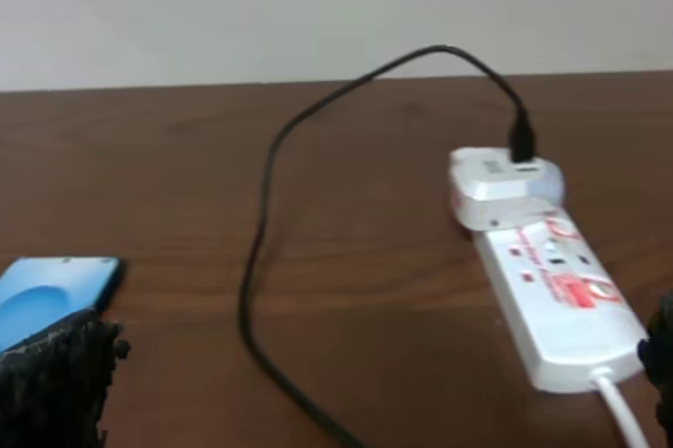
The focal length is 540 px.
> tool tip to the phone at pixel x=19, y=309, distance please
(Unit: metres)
0.308 m.
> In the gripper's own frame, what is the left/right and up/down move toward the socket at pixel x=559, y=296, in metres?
Right: 0.107 m and down: 0.121 m.
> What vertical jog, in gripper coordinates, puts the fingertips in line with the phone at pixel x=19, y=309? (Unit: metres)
Down: 0.144 m.
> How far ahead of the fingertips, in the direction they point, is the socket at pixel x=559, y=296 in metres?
0.166 m.
